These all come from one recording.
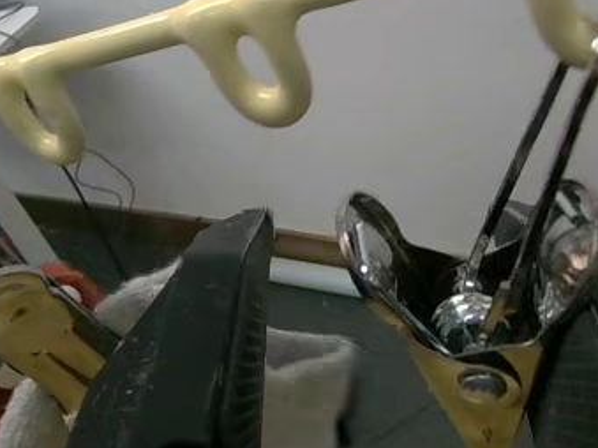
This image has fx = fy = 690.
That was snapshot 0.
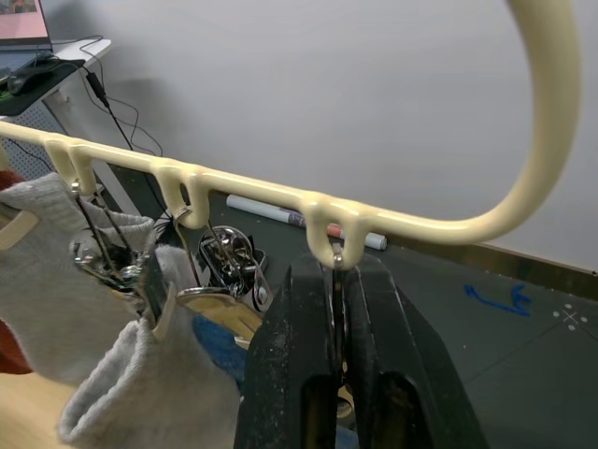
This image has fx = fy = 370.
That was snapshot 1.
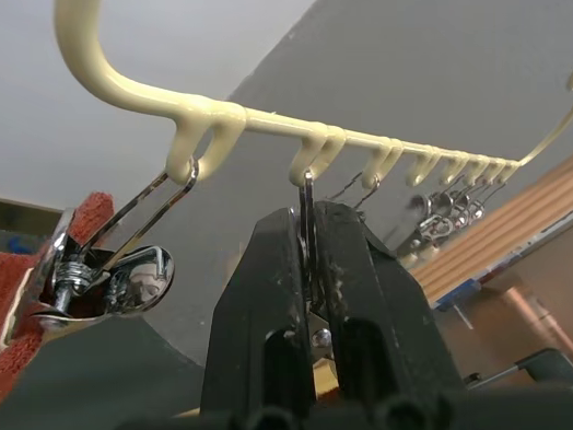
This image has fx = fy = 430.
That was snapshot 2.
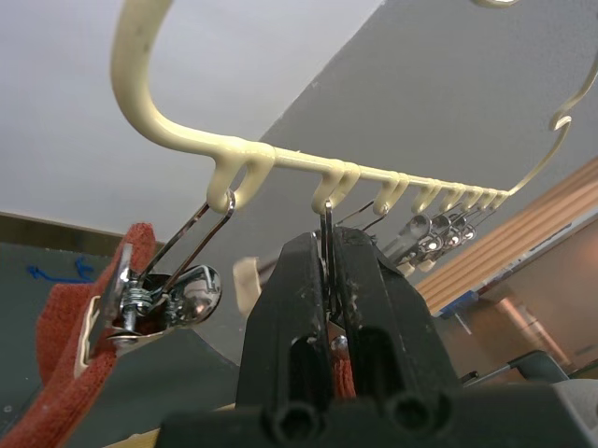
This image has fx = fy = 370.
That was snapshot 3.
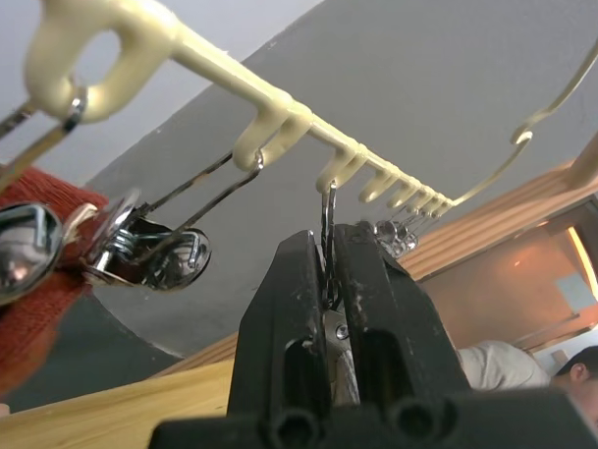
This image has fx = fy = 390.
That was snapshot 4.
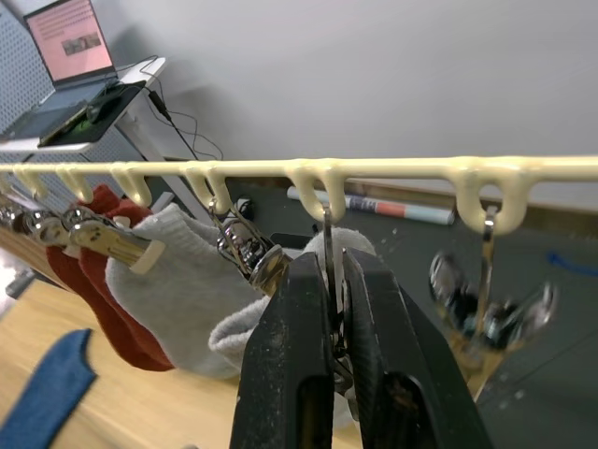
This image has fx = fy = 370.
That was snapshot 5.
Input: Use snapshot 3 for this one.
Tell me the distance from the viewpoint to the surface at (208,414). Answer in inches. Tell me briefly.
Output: Close to 2.1 inches.
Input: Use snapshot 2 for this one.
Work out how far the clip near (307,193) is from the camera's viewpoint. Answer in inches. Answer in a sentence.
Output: The camera is 4.3 inches from the clip near (307,193).
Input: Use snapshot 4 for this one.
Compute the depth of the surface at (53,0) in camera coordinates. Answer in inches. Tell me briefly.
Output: 2.5 inches or so.
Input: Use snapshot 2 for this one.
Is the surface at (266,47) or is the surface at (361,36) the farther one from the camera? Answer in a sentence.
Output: The surface at (266,47), it's more distant.
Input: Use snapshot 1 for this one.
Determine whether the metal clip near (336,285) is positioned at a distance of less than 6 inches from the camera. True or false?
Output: True.
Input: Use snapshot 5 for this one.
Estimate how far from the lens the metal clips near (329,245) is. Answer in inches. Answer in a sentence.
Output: The camera is 3.8 inches from the metal clips near (329,245).
